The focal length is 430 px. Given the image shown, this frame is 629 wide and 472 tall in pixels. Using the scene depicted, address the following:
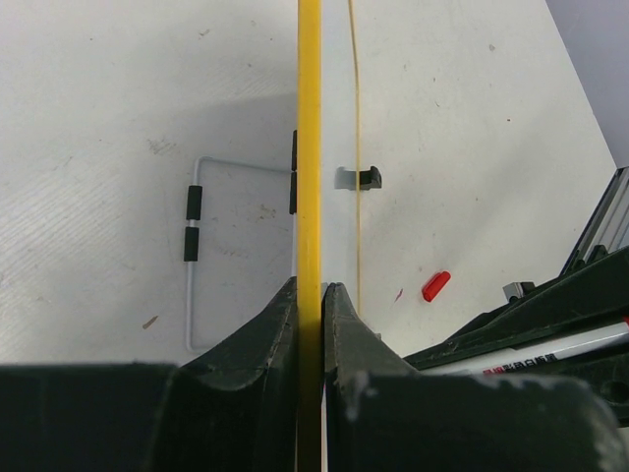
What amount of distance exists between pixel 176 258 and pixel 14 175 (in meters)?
0.113

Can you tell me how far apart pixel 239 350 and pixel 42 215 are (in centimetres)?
25.6

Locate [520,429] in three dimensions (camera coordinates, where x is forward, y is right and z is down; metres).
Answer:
(0.030, 0.015, 0.014)

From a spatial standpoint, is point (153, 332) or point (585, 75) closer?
point (153, 332)

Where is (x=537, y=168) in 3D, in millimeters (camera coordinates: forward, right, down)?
(586, 315, -95)

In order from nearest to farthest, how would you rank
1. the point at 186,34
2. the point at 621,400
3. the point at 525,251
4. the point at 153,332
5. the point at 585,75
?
the point at 621,400, the point at 153,332, the point at 186,34, the point at 525,251, the point at 585,75

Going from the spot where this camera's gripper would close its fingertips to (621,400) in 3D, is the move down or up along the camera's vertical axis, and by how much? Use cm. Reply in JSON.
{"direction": "down", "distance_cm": 4.4}

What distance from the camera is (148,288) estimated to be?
0.311 m

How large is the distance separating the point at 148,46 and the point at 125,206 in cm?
12.2

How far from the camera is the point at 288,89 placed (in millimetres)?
384

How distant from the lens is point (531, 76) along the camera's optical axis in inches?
23.38

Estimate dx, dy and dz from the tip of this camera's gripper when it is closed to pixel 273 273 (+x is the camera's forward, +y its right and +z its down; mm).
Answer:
(214, -35, 13)

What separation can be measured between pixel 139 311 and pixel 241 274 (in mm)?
81

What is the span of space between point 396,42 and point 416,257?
0.764ft

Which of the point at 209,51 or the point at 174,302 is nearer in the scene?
the point at 174,302

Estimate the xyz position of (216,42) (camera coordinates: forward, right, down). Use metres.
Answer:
(0.352, -0.080, -0.158)

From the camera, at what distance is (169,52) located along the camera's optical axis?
33.1 centimetres

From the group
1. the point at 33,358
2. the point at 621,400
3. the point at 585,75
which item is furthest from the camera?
the point at 585,75

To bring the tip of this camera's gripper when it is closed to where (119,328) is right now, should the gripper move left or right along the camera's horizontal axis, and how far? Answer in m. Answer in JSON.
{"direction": "left", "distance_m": 0.136}

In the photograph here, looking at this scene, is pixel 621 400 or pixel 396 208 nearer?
pixel 621 400

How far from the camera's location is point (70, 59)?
0.296 meters

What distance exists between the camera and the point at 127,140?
31.1cm

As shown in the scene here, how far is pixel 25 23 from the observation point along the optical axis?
0.932 feet

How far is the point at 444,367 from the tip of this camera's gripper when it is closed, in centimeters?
7.7

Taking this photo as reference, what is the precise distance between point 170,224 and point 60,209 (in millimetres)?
71

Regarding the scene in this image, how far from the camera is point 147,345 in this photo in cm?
30.7

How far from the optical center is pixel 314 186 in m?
0.114
